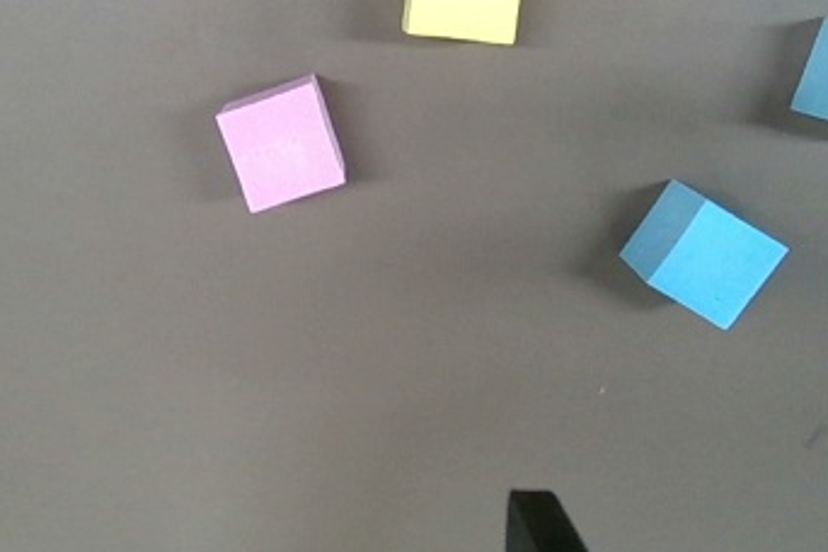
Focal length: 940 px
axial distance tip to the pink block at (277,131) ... 39.5 centimetres
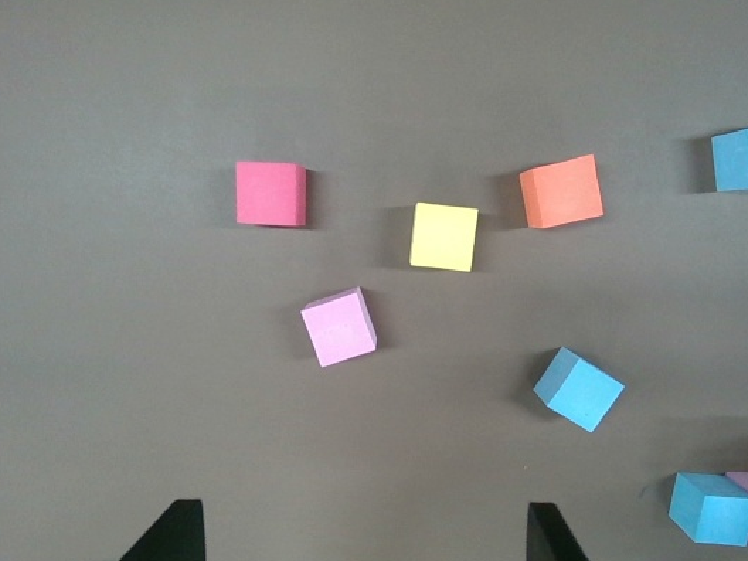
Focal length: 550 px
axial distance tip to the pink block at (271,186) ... 38.6 centimetres
